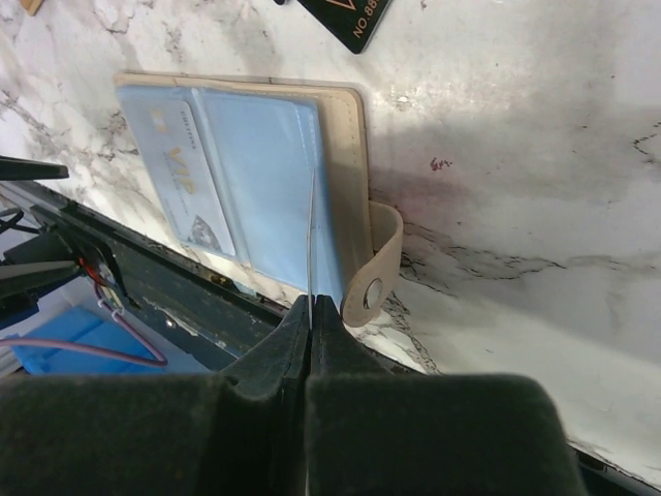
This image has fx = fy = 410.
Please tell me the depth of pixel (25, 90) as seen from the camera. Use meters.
Pixel (25, 90) sits about 0.320 m away.
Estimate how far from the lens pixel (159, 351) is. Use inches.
Estimated at 19.3 in.
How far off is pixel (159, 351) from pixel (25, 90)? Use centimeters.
The distance is about 30.5 cm.
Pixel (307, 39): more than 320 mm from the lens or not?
No
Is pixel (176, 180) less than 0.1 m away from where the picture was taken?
No
